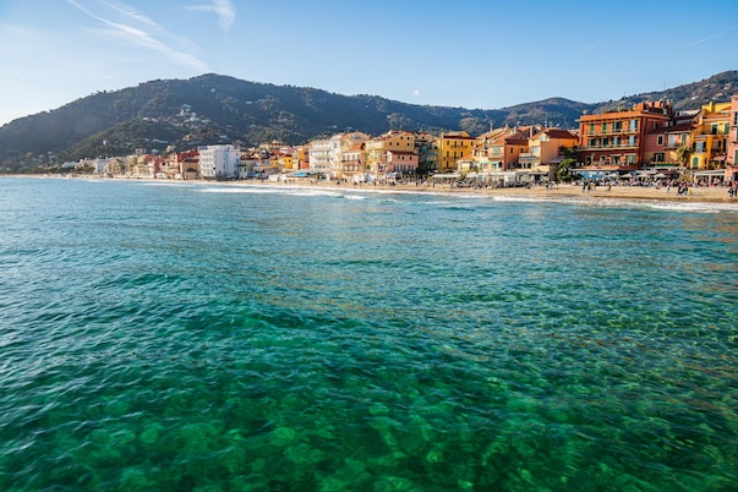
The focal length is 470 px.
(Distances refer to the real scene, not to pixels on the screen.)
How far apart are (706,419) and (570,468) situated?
2.91 metres

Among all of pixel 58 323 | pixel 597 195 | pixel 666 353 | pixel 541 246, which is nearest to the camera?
pixel 666 353

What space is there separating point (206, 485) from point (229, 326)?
6141mm

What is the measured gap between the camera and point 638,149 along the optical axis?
66.1 m

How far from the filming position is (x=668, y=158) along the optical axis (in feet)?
211

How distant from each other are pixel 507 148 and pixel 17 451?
80.0 m

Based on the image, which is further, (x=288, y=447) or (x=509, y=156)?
(x=509, y=156)

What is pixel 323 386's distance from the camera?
8715 millimetres

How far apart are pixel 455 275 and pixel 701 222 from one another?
26.3 metres

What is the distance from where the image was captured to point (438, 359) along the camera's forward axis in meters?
9.81

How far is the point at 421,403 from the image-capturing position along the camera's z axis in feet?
26.5

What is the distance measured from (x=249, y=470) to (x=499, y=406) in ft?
13.7

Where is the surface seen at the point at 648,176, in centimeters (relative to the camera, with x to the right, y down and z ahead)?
(3636, -901, 6088)

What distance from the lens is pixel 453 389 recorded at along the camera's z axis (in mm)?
8512

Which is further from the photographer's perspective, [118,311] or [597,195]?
[597,195]

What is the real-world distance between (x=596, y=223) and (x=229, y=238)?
25929 millimetres

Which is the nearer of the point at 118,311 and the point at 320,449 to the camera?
the point at 320,449

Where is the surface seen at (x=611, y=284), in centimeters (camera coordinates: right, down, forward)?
(842, 134, 1625)

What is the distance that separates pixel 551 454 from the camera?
264 inches

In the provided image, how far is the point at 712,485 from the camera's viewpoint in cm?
606

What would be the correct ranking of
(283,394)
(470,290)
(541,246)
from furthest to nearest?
(541,246), (470,290), (283,394)

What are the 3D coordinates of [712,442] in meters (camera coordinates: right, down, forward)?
(5.08, 2.90, 6.94)

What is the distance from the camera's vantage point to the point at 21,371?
9360 mm
